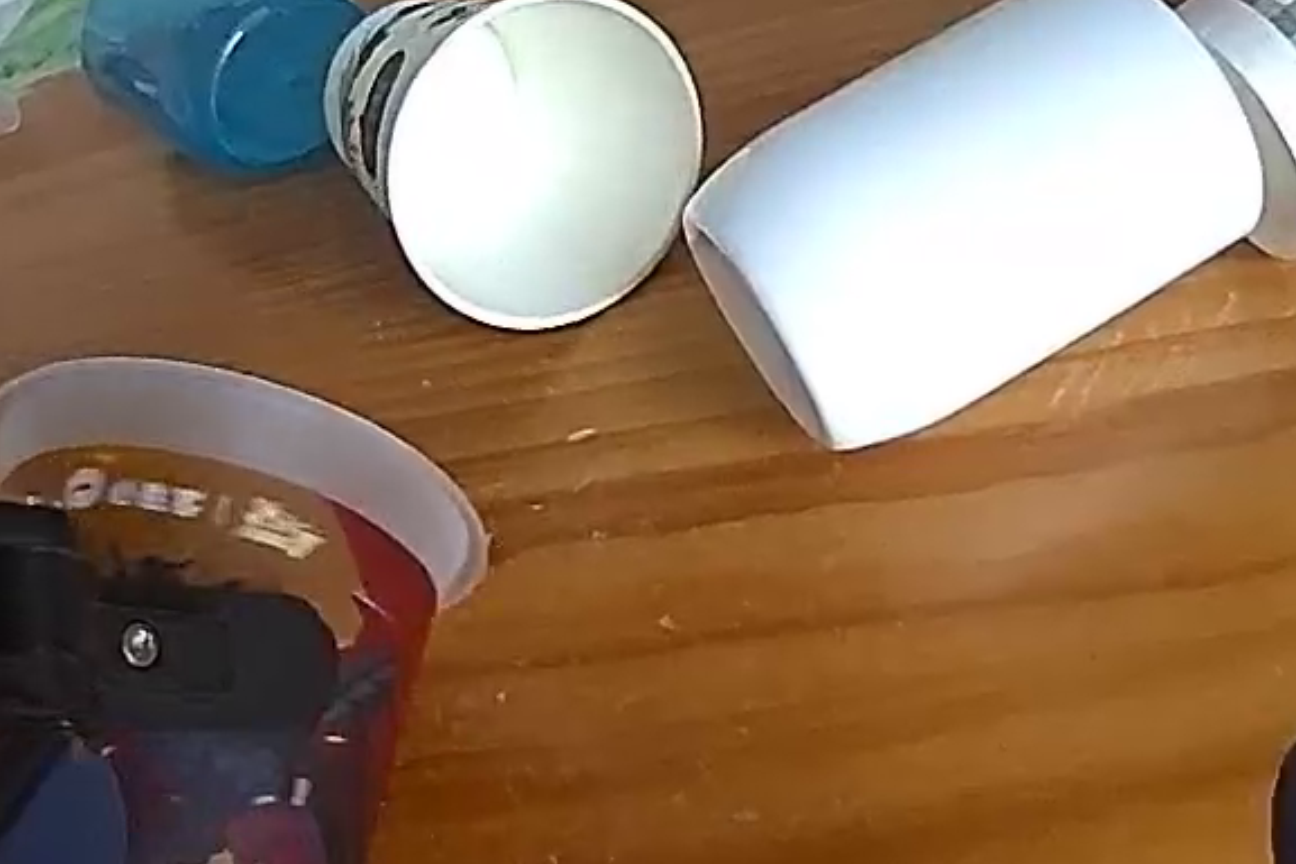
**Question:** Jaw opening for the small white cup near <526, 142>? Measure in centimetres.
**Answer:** 7.5

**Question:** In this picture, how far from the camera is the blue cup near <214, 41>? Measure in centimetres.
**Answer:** 37.2

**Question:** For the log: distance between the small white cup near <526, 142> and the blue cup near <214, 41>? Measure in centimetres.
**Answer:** 14.0

